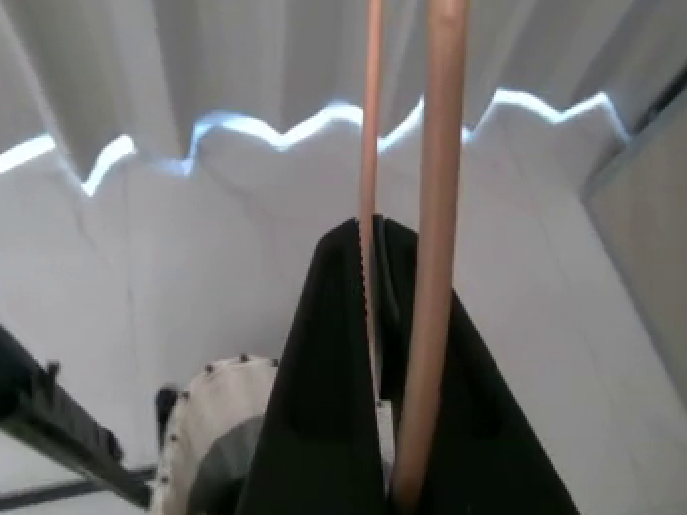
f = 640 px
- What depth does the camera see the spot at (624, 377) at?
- 1163 mm.
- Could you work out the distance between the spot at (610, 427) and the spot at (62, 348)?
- 951 mm.
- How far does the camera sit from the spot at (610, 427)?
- 1119 mm.
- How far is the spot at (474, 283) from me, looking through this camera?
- 1210 mm.
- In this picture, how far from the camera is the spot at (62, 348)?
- 1066 mm.
